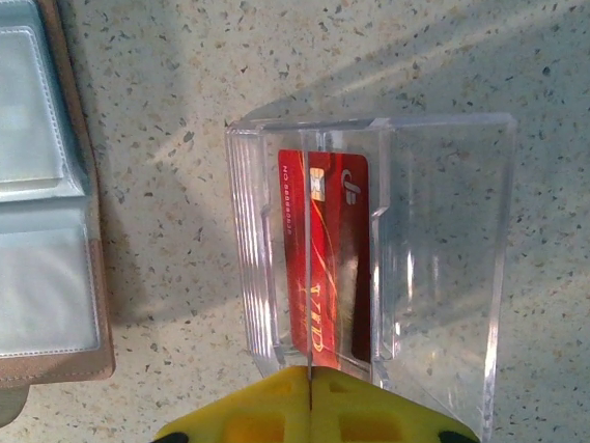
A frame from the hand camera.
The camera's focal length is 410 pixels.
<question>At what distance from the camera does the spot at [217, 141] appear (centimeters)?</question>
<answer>16.5 centimeters</answer>
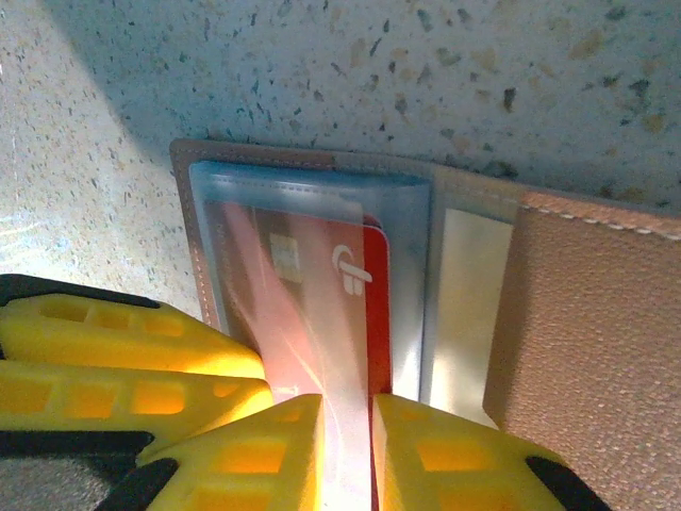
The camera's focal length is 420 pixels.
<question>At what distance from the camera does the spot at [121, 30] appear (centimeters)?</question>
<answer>12.5 centimeters</answer>
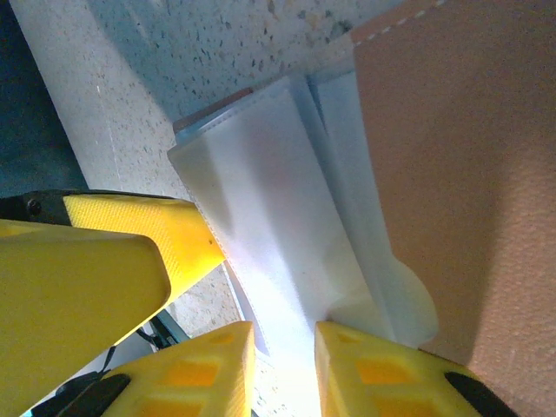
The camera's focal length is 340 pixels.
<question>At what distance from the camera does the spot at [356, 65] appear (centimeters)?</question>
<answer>6.8 centimeters</answer>
